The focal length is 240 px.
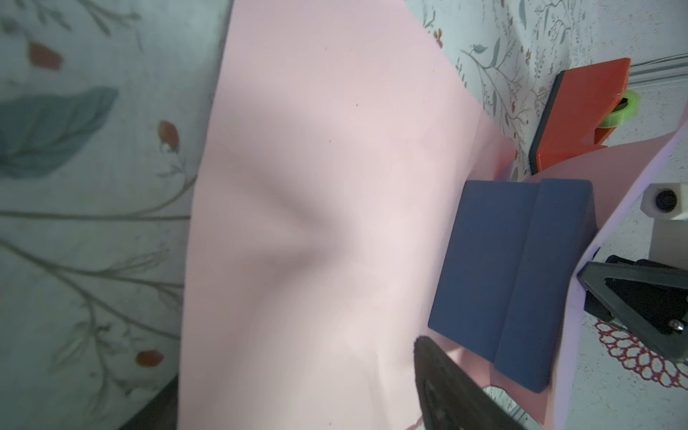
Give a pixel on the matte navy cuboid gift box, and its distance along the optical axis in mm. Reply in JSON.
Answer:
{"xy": [502, 279], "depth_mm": 172}

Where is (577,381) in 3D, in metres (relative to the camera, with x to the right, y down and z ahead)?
(0.590, 0.364, 0.557)

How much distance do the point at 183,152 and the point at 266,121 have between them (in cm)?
3.3

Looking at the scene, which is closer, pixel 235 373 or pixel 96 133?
pixel 96 133

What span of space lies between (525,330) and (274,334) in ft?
0.53

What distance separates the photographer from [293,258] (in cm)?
11.5

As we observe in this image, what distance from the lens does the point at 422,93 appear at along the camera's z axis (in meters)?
0.16

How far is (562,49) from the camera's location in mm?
352

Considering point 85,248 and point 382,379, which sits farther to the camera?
point 382,379

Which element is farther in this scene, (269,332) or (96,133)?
(269,332)

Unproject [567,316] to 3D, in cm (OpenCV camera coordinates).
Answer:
(14.8, 5.9, 14.6)

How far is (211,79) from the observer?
8.4 cm

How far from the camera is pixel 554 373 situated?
14.5 centimetres

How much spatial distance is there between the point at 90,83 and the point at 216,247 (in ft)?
0.19

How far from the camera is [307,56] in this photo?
104 mm

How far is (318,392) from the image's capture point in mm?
136

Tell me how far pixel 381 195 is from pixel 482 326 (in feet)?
0.40

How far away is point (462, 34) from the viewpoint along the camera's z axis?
18.0cm
